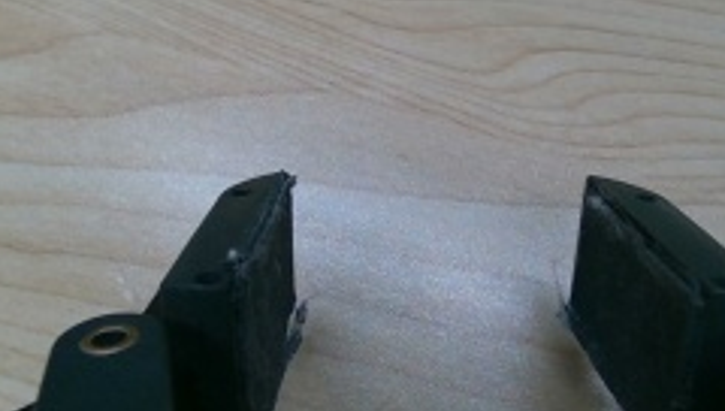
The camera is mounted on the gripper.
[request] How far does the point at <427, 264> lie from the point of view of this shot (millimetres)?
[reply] I'd say 116 millimetres.
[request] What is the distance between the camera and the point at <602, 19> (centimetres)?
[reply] Close to 14.3 centimetres.
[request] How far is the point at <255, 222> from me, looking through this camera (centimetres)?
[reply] Approximately 8.3 centimetres.
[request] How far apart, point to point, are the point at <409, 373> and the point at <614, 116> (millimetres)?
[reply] Approximately 66 millimetres.
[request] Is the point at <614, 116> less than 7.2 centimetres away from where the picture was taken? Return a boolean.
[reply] False
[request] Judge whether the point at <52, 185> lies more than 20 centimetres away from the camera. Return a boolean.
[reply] False
